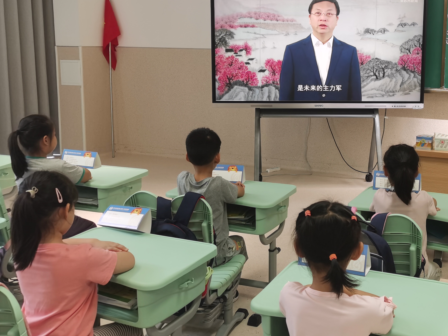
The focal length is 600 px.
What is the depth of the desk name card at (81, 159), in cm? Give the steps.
Edges: (61, 157), (100, 161)
Real size: about 24.6 cm
Size in the image = sqrt((100 - 61)^2 + (161 - 157)^2) = 39 px
Depth = focal length * real size / size in the image = 600 * 24.6 / 39 = 378.5 cm
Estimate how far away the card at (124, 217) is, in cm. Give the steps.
Edges: (102, 213), (151, 221)
Real size: about 20.8 cm
Size in the image = sqrt((151 - 102)^2 + (221 - 213)^2) = 50 px
Depth = focal length * real size / size in the image = 600 * 20.8 / 50 = 249.6 cm
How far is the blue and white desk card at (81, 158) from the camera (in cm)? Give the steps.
Edges: (61, 157), (100, 160)
Real size: about 24.4 cm
Size in the image = sqrt((100 - 61)^2 + (160 - 157)^2) = 39 px
Depth = focal length * real size / size in the image = 600 * 24.4 / 39 = 375.4 cm
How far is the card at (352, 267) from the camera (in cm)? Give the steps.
Edges: (298, 265), (369, 251)
Real size: about 26.0 cm
Size in the image = sqrt((369 - 298)^2 + (265 - 251)^2) = 72 px
Depth = focal length * real size / size in the image = 600 * 26.0 / 72 = 216.7 cm
